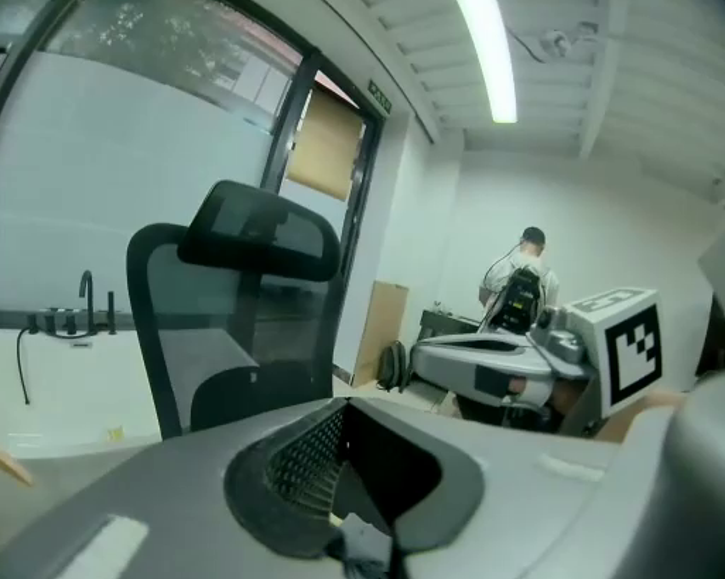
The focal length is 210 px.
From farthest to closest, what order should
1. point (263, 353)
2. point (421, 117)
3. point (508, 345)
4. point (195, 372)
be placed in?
point (421, 117)
point (263, 353)
point (195, 372)
point (508, 345)

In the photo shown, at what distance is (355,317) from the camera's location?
1.908 m

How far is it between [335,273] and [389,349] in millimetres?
1684

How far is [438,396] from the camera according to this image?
2.006 meters

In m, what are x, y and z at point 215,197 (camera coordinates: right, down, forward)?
(-0.251, -0.163, 0.307)

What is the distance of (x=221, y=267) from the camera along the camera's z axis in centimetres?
37.1

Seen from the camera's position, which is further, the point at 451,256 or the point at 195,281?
the point at 451,256

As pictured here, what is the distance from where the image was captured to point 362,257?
6.239 ft

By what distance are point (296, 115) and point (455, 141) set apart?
5.793 ft

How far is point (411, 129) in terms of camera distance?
175.5cm

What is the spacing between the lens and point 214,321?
1.211 ft

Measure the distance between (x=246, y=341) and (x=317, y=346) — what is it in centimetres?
20.1

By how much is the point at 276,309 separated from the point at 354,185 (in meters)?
1.674

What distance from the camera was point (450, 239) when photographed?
218.4 centimetres

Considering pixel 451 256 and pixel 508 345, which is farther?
pixel 451 256

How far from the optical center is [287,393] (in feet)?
1.583

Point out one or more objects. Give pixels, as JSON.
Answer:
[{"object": "far-off person", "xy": [520, 276]}]

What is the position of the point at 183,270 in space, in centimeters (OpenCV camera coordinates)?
(-32.8, -3.9, 31.8)
